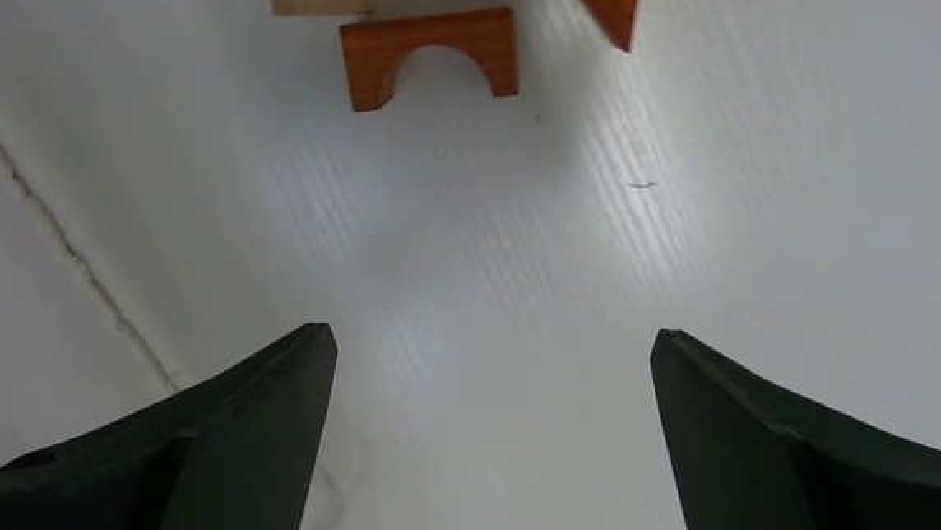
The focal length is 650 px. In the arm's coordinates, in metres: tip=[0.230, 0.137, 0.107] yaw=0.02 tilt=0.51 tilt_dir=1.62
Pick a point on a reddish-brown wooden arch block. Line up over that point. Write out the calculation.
Reddish-brown wooden arch block: pixel (379, 48)
Where the gripper would land: (494, 201)
Error right in the image ≈ -0.039 m
Error up in the image ≈ 0.063 m
Image right, in the arm's axes = (cos(yaw), sin(yaw)) = (cos(0.02), sin(0.02)) = (1.000, 0.020)
Image up, in the arm's axes = (-sin(yaw), cos(yaw)) = (-0.020, 1.000)
Move = error right × image right + error up × image up = -0.039 × (1.000, 0.020) + 0.063 × (-0.020, 1.000) = (-0.040, 0.062) m
Goal = tip + move = (0.230, 0.137) + (-0.040, 0.062) = (0.190, 0.199) m
Length of the move = √((-0.040)² + 0.062²) = 0.074 m
Lined up already (within 0.02 m)? 0.074 ≥ 0.02, so no
